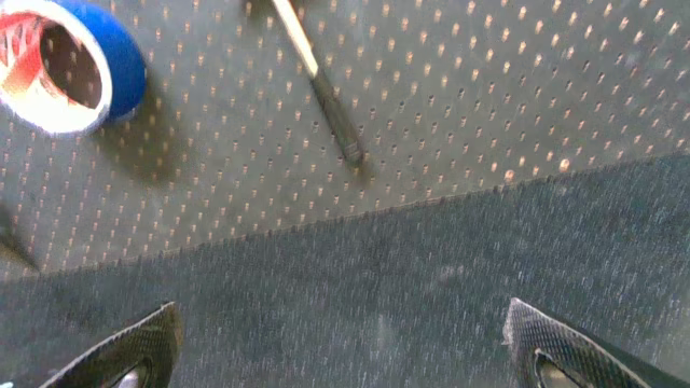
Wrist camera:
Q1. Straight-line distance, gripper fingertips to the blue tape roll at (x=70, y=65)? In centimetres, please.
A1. 32.8 centimetres.

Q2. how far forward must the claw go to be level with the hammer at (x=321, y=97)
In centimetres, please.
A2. 22.8 centimetres.

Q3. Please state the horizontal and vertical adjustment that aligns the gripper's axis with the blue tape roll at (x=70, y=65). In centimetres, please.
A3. 23.1 centimetres to the left and 3.3 centimetres up.

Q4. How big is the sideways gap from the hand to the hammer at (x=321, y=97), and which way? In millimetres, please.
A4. 22 millimetres to the left.

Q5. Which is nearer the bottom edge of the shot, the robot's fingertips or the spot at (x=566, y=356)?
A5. The spot at (x=566, y=356).

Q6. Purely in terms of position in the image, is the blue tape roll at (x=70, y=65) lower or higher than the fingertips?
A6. Higher.

